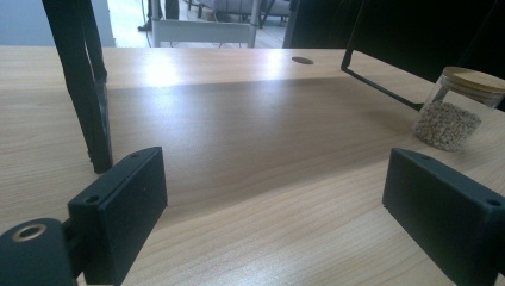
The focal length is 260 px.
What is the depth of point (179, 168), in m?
0.238
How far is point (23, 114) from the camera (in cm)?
27.6
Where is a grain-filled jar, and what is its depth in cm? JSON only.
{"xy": [467, 93], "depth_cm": 29.2}
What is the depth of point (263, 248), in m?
0.180
